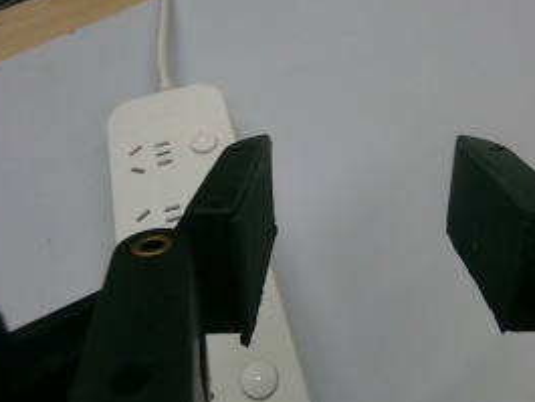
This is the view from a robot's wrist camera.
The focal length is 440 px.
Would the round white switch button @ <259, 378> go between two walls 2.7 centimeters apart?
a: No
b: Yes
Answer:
b
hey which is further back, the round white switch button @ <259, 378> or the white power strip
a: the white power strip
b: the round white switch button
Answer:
a
